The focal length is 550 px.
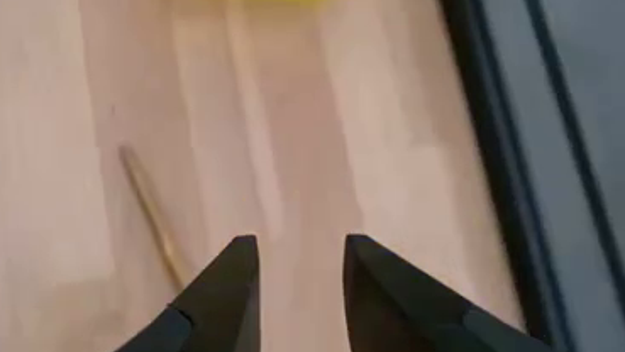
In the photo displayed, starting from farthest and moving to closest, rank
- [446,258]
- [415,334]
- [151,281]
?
[446,258]
[151,281]
[415,334]

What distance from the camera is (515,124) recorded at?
37.7 cm

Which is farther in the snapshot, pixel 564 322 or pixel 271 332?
pixel 564 322

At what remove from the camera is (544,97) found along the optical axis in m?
1.737

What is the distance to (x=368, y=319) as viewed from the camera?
9.1 cm

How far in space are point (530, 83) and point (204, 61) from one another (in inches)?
63.09

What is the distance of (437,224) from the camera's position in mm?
348

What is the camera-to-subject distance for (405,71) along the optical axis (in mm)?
364

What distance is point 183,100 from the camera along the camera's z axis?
28.6cm

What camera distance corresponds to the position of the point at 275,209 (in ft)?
0.977

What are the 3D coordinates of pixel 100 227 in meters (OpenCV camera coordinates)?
(-0.101, 0.025, 0.251)

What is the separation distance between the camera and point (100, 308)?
243mm

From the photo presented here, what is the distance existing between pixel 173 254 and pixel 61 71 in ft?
0.349

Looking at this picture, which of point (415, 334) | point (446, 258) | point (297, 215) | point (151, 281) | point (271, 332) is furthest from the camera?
point (446, 258)

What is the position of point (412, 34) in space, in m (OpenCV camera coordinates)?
(0.064, -0.093, 0.373)

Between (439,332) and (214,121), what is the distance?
23.8 centimetres

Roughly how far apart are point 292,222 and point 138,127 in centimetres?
9.7

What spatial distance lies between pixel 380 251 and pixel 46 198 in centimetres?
19.7

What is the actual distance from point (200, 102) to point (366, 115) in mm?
105

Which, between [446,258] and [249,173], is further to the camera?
[446,258]

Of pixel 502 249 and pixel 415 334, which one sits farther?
pixel 502 249

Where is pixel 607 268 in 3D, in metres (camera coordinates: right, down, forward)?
(0.843, 0.268, 1.700)

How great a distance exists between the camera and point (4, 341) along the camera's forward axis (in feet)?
0.725
